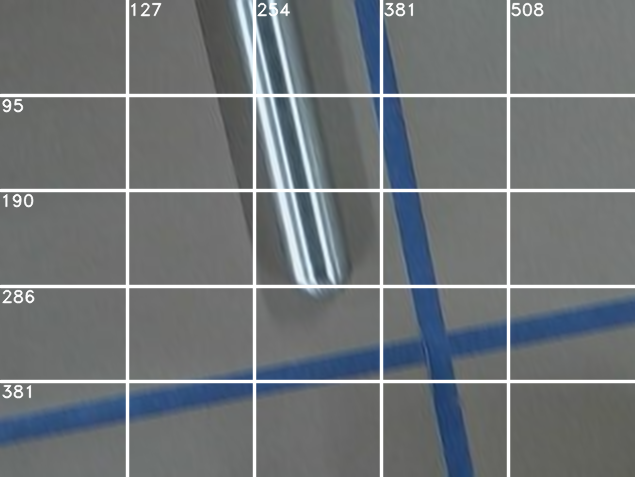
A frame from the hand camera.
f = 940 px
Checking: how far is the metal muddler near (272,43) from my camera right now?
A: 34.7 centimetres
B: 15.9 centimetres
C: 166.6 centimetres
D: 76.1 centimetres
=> A
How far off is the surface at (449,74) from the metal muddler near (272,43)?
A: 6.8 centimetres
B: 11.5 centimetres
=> A
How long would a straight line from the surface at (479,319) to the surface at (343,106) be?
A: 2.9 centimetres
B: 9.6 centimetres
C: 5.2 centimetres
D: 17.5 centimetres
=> B
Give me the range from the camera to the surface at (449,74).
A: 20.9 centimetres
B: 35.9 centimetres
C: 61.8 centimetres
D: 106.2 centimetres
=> B
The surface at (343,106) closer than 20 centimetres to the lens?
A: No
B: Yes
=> A
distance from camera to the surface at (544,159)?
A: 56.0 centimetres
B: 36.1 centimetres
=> B
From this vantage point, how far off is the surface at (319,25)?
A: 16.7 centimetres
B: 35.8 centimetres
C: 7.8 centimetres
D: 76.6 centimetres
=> B
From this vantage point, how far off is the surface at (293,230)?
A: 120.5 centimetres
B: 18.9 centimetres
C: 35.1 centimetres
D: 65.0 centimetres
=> C
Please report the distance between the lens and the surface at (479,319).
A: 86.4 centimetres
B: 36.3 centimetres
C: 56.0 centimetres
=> B
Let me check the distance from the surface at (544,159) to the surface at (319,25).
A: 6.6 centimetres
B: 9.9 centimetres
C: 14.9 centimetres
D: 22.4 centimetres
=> B
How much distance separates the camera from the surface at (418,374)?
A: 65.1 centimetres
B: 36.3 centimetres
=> B
